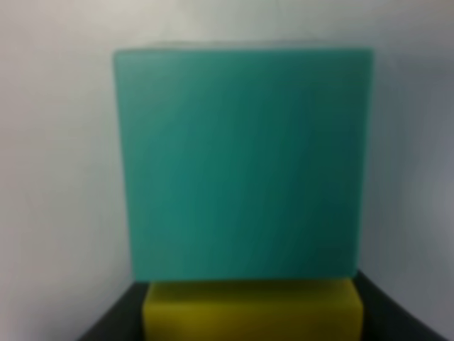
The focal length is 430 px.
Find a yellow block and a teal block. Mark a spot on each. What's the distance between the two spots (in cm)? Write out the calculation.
Yellow block: pixel (264, 310), depth ~ 9.0 cm
Teal block: pixel (243, 140), depth ~ 7.6 cm
Gap in the image plane ~ 3.5 cm
Depth gap = 9.0 - 7.6 = 1.4 cm
Distance = sqrt(gap in the image plane**2 + depth gap**2) = sqrt(3.5**2 + 1.4**2) = 3.8 cm
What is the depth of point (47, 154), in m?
0.105
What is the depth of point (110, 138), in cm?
10.4
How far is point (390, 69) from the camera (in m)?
0.101
